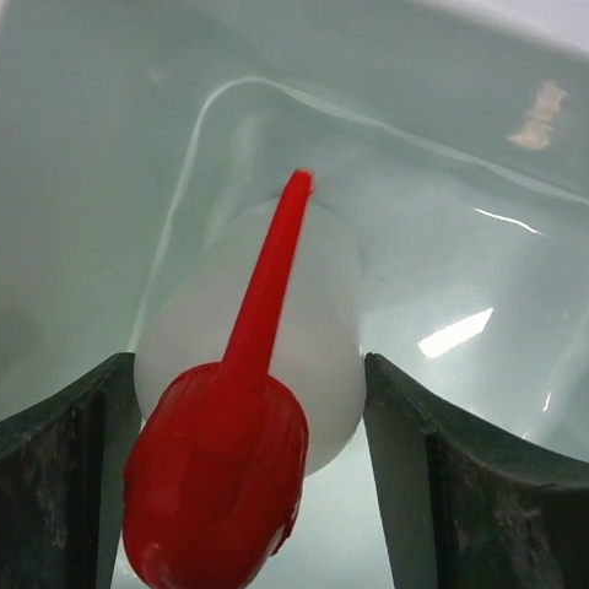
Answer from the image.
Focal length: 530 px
### If the white squeeze bottle at [318, 362] and the red nozzle at [217, 459] traded places in a tray, with the white squeeze bottle at [318, 362] moving to where the red nozzle at [217, 459] is, which way in the image would the white squeeze bottle at [318, 362] move, right or left?
left

### Suppose a coordinate system puts the red nozzle at [217, 459] at a lower x than the white squeeze bottle at [318, 362]. Toward which image side, left or right, does x increase?
right

### If the robot collected items in top-down order as shown in the photo, which of the red nozzle at [217, 459] or the white squeeze bottle at [318, 362] would be collected later?
the red nozzle

